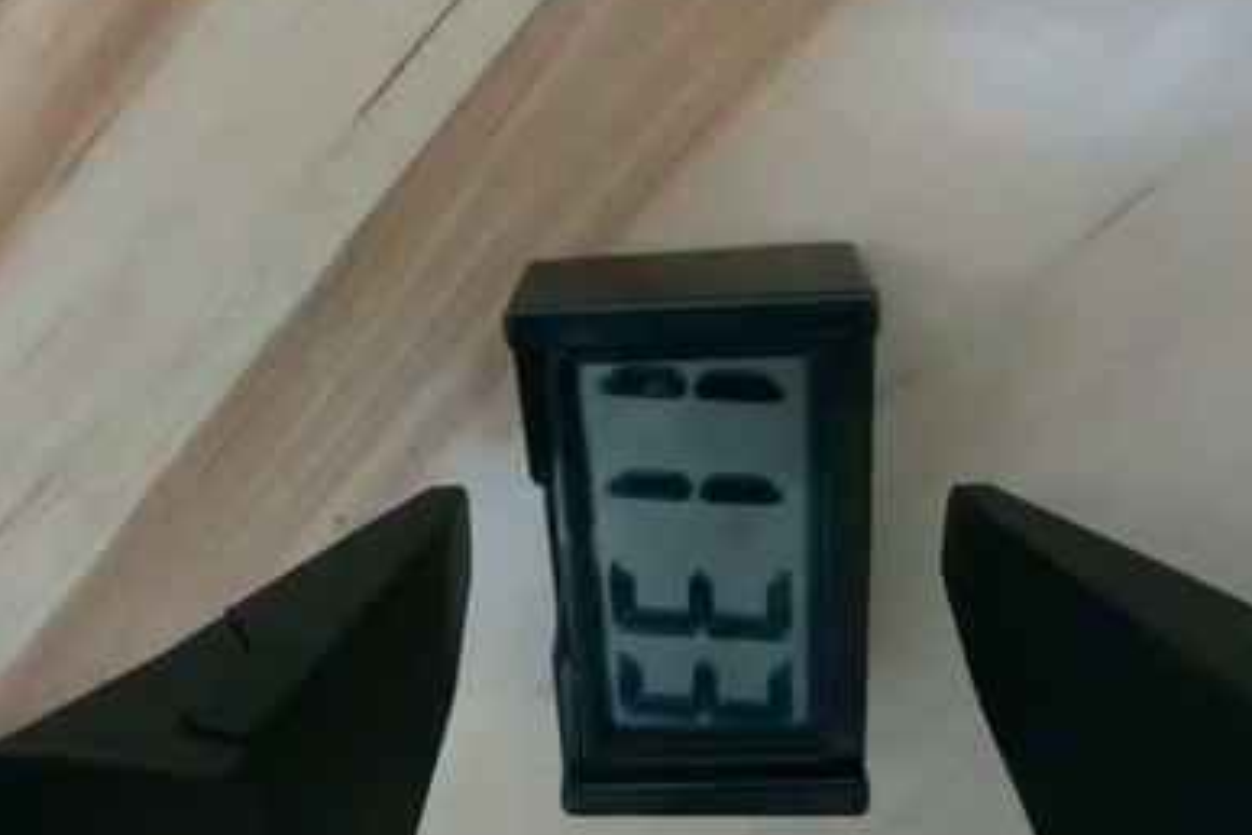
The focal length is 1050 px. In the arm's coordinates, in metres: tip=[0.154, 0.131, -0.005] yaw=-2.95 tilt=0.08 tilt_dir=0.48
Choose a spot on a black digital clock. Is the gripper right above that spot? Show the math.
Black digital clock: pixel (697, 542)
Going straight down, the gripper lands at: (717, 522)
Error right in the image ≈ -0.002 m
Error up in the image ≈ 0.005 m
Image right, in the arm's axes = (cos(yaw), sin(yaw)) = (cos(-2.95), sin(-2.95)) = (-0.982, -0.190)
Image up, in the arm's axes = (-sin(yaw), cos(yaw)) = (0.190, -0.982)
Move = error right × image right + error up × image up = -0.002 × (-0.982, -0.190) + 0.005 × (0.190, -0.982) = (0.003, -0.005) m
New position = tip + move = (0.154, 0.131) + (0.003, -0.005) = (0.157, 0.126) m
Distance to move = √(0.003² + (-0.005)²) = 0.006 m
Lined up (within 0.02 m)? 0.006 < 0.02, so yes
